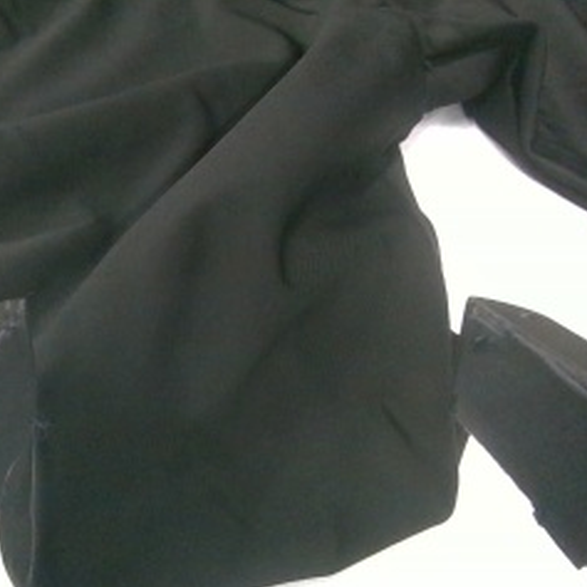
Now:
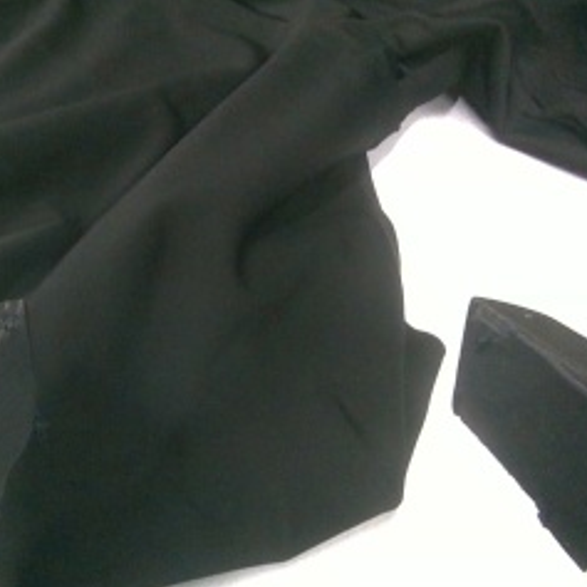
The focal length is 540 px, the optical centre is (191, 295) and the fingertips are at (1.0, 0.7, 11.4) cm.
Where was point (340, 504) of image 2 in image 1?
[388, 513]
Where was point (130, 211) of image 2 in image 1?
[164, 210]
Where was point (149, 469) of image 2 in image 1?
[190, 475]
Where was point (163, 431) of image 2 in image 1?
[200, 435]
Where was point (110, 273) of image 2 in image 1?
[146, 274]
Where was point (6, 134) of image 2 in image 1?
[35, 129]
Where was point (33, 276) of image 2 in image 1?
[70, 277]
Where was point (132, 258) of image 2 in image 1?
[168, 259]
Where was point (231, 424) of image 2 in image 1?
[273, 430]
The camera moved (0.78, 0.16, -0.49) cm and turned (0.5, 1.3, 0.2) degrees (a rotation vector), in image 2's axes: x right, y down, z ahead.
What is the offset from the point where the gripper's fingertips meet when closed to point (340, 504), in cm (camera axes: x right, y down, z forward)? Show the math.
Same point in image 1: (388, 513)
Lens distortion: small
Corrected for the turn = (388, 513) rotated by (-0.5, -1.3, -0.2) degrees = (376, 516)
Shift in x = 376 - 340 = 36 px
Pixels from centre = 376 - 191 = 185 px
Depth = (focal length * move right - pixels from centre * move ahead) / shift = (540 * 0.78 - 185 * (-0.49)) / 36 = (421.2 - (-90.65)) / 36 = 511.85 / 36 = 14.2 cm
Right of the camera = (x - centre x) * depth / focal length = (340 - 191) * 14.2 / 540 = 3.9 cm
Down from the camera = (y - centre y) * depth / focal length = (504 - 295) * 14.2 / 540 = 5.5 cm
From the fingertips = (right, down, depth) - fingertips = (3.9, 5.5, 14.2) - (1.0, 0.7, 11.4) = (2.9, 4.8, 2.8) cm
Would closing now pinch that exact spot? no
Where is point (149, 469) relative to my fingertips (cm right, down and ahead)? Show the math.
Same point in image 1: (190, 475)
Lens distortion: small
Corrected for the turn = (190, 475) rotated by (-0.5, -1.3, -0.2) degrees = (178, 480)
Shift in x = 178 - 149 = 29 px
Pixels from centre = 178 - 191 = -13 px
Depth = (focal length * move right - pixels from centre * move ahead) / shift = (540 * 0.78 - (-13) * (-0.49)) / 29 = (421.2 - 6.37) / 29 = 414.83 / 29 = 14.3 cm
Right of the camera = (x - centre x) * depth / focal length = (149 - 191) * 14.3 / 540 = -1.1 cm
Down from the camera = (y - centre y) * depth / focal length = (469 - 295) * 14.3 / 540 = 4.6 cm
From the fingertips = (right, down, depth) - fingertips = (-1.1, 4.6, 14.3) - (1.0, 0.7, 11.4) = (-2.1, 3.9, 2.9) cm
Would closing now pinch that exact spot? no
